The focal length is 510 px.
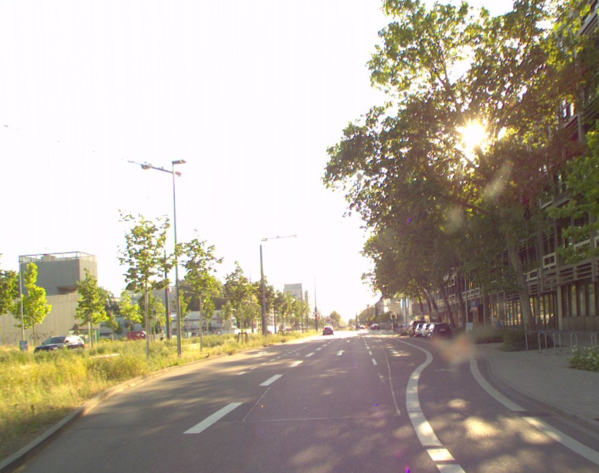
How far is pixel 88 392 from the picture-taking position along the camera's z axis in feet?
38.6

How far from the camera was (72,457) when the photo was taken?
243 inches

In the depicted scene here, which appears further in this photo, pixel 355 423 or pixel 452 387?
pixel 452 387

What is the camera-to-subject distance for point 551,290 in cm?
3866

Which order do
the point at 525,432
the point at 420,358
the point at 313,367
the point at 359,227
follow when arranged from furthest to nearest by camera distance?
the point at 359,227 → the point at 420,358 → the point at 313,367 → the point at 525,432

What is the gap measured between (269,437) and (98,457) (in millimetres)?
2191

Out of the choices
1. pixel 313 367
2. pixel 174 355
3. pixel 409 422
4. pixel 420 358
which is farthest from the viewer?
pixel 174 355

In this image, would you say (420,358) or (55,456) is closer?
(55,456)

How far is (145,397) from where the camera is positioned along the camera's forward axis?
11825mm

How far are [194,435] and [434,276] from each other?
4381 centimetres

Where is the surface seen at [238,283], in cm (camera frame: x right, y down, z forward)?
(-418, 335, 3651)

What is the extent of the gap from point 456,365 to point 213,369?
9.01 m

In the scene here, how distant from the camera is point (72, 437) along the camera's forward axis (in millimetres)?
7479

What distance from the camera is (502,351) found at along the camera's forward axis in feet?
74.9

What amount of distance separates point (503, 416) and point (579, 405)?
51.8 inches

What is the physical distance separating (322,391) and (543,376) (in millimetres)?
5638

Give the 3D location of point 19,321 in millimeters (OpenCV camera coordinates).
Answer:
(-28381, 8806, 53510)

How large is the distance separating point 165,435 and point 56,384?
5063mm

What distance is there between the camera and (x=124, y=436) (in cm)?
745

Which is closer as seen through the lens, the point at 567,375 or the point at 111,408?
the point at 111,408

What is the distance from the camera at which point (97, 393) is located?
12.1 m

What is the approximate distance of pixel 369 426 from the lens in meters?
7.40

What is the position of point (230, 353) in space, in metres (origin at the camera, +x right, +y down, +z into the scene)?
(-3.69, 6.31, 27.52)
